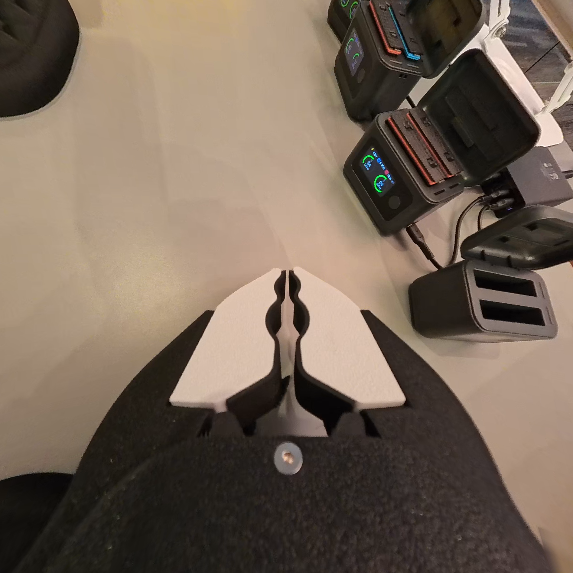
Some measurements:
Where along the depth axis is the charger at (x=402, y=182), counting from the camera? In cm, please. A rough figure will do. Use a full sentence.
Relative to the camera, the charger at (x=402, y=182) sits at a depth of 17 cm.
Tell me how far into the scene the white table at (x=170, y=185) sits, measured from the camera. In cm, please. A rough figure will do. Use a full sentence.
Measured from the camera, the white table at (x=170, y=185) is 16 cm away.
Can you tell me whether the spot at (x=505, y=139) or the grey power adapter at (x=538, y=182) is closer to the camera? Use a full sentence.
Between the spot at (x=505, y=139) and the grey power adapter at (x=538, y=182), the one more in the foreground is the spot at (x=505, y=139).
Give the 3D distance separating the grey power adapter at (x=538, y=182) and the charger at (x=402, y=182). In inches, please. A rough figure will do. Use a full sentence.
As the crow flies, the grey power adapter at (x=538, y=182) to the charger at (x=402, y=182) is 8 in.
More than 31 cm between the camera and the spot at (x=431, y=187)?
No.
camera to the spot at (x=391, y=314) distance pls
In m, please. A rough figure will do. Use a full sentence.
From where the picture was taken, the spot at (x=391, y=314) is about 0.19 m away.
